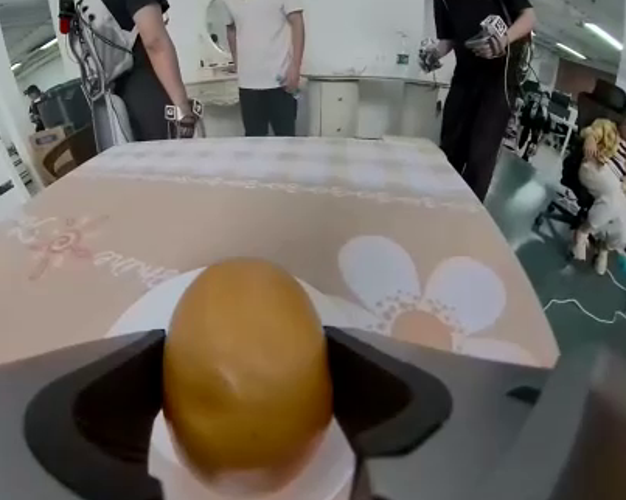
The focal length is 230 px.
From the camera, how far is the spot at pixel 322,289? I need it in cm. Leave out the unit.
16.6
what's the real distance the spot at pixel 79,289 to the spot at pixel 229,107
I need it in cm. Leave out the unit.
243.7
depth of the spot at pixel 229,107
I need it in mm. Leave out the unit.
1975
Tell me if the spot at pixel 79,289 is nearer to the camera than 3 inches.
no
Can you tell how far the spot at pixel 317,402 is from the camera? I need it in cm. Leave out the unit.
6.9
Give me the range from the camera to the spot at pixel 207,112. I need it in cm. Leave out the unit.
199.7
